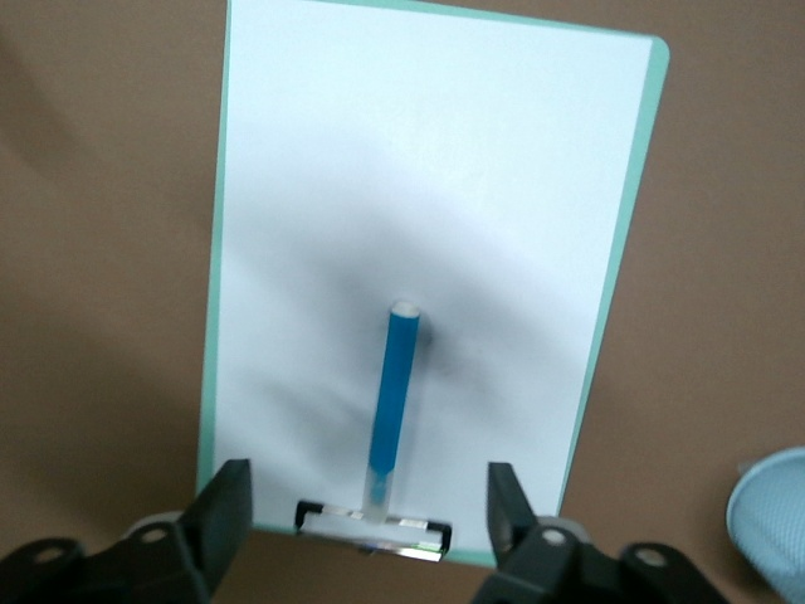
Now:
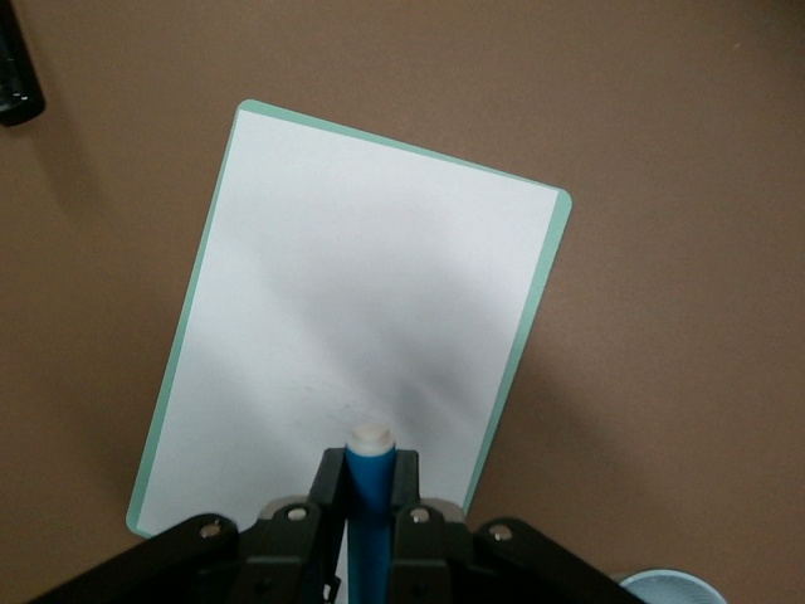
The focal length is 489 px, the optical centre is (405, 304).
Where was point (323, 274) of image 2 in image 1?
[377, 190]
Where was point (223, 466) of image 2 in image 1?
[294, 431]
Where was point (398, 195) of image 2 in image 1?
[454, 76]
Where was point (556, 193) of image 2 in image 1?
[649, 43]
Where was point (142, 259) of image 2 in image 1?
[145, 209]
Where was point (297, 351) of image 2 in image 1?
[359, 287]
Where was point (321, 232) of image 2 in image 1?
[365, 137]
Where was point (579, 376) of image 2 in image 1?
[690, 261]
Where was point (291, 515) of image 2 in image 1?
on the gripper
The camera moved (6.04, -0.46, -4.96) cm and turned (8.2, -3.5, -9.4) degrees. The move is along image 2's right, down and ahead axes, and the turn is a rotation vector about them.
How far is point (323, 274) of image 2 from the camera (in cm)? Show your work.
Match in image 1: (377, 190)
Lens distortion: small
With the camera's turn undone = (377, 190) rotated by (-8.2, 3.5, 9.4) degrees = (420, 261)
Disparity in x = 420 - 323 = 97 px
Pixels from centre = 420 - 405 = 15 px
Depth = (focal length * move right - pixels from centre * move ahead) / disparity = (489 * 6.04 - 15 * (-4.96)) / 97 = (2953.56 - (-74.4)) / 97 = 3027.96 / 97 = 31.2 cm
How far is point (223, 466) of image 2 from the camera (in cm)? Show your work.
Match in image 1: (294, 431)
Lens distortion: small
With the camera's turn undone = (294, 431) rotated by (-8.2, 3.5, 9.4) degrees = (295, 488)
Disparity in x = 295 - 223 = 72 px
Pixels from centre = 295 - 405 = -110 px
Depth = (focal length * move right - pixels from centre * move ahead) / disparity = (489 * 6.04 - (-110) * (-4.96)) / 72 = (2953.56 - 545.6) / 72 = 2407.96 / 72 = 33.4 cm
